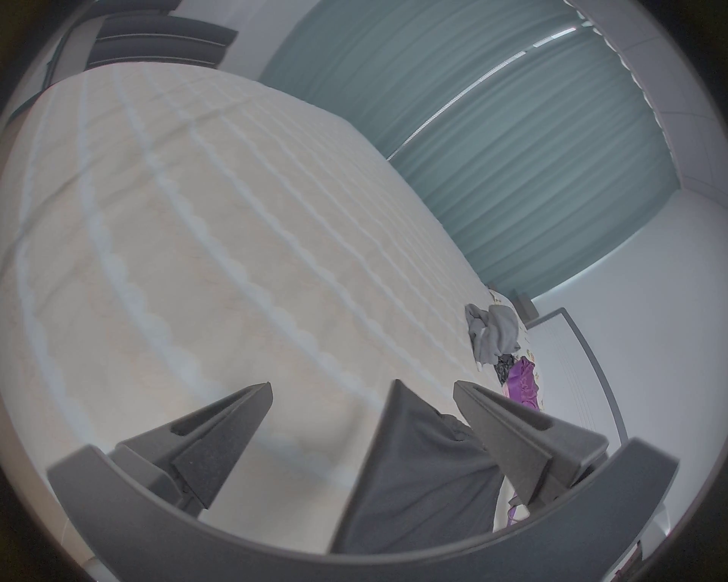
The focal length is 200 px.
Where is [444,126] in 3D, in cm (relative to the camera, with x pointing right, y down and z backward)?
(56.3, -111.9, -103.1)

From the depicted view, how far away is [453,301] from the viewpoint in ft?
1.628

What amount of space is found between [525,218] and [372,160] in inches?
47.94

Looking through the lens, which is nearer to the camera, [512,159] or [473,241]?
[512,159]

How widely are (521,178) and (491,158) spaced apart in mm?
258

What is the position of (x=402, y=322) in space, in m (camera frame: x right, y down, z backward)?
(0.058, 0.045, -0.276)

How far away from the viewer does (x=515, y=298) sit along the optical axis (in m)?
1.453

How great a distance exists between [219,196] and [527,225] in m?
1.739

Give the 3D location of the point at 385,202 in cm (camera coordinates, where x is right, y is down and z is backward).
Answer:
(6.4, -24.1, -51.0)

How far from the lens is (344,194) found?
0.355 m

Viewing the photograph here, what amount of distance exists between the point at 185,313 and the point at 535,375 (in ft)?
3.962

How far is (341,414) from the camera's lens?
0.481ft

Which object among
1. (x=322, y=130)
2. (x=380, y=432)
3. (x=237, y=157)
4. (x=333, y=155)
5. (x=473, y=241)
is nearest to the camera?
(x=380, y=432)

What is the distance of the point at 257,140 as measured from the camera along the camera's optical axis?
9.75 inches

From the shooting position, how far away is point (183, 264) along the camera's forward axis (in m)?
0.115

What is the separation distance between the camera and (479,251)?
1407mm

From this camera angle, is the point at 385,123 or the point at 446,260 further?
the point at 385,123

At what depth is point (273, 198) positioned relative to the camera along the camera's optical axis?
216 mm

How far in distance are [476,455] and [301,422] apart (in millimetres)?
274

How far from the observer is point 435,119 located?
3.356 feet

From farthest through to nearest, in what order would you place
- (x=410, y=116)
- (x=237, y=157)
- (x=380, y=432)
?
1. (x=410, y=116)
2. (x=237, y=157)
3. (x=380, y=432)

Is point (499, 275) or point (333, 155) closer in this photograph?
point (333, 155)

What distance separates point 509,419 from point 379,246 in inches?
12.40
